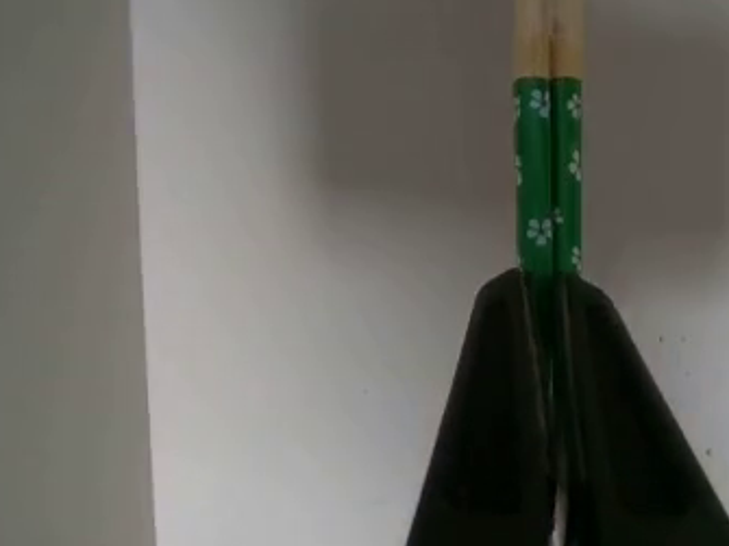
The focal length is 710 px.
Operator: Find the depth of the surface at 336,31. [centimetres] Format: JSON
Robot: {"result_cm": 16.5}
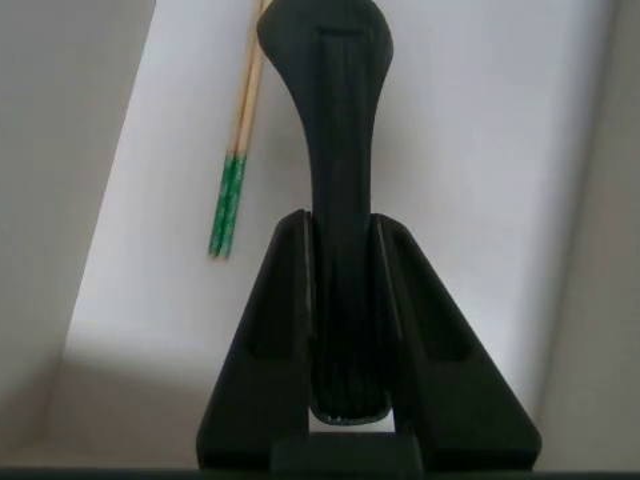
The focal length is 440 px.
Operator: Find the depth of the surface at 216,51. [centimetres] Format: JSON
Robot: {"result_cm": 31.0}
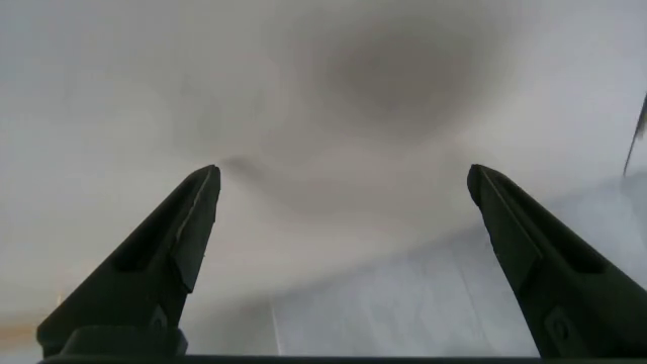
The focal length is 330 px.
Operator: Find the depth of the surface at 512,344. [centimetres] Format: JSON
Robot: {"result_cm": 55.9}
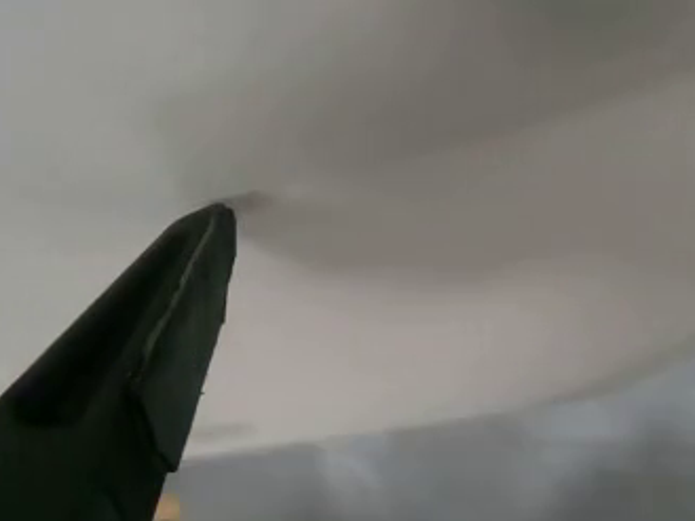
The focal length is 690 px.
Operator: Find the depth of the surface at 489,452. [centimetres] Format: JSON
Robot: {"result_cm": 80.3}
